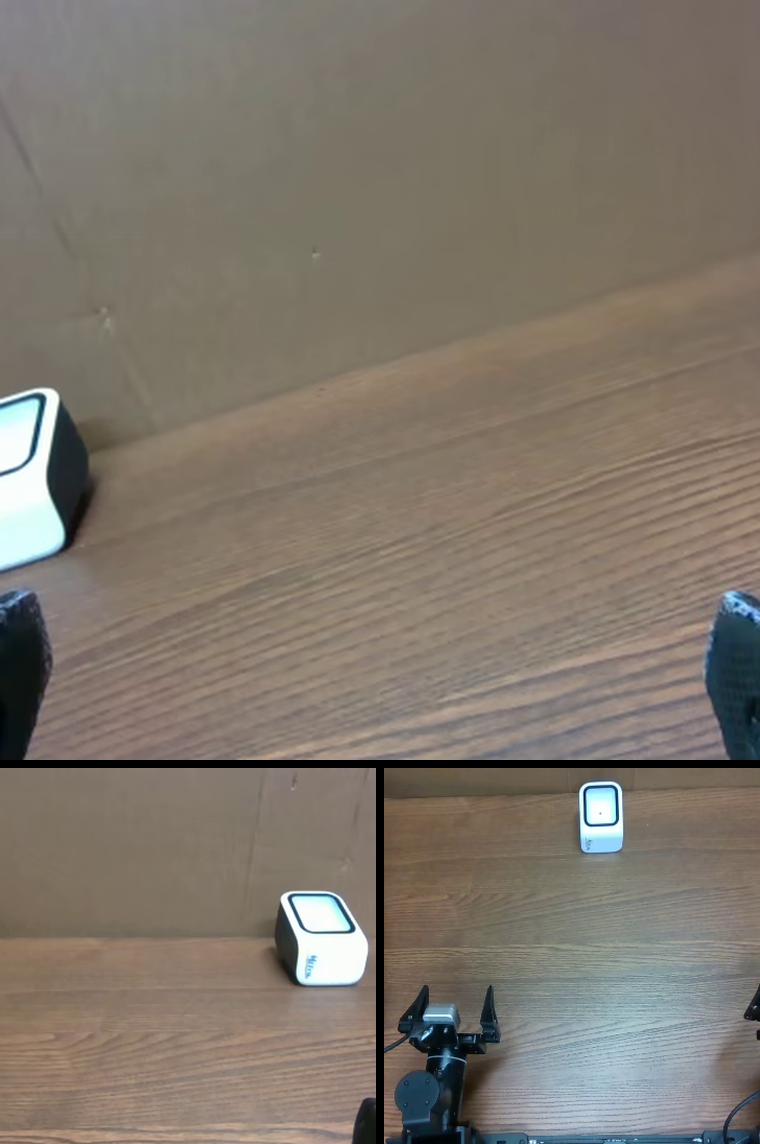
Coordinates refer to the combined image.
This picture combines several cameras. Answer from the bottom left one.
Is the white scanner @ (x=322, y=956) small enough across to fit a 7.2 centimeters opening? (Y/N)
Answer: N
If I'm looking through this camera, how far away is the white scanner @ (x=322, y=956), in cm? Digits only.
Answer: 46.4
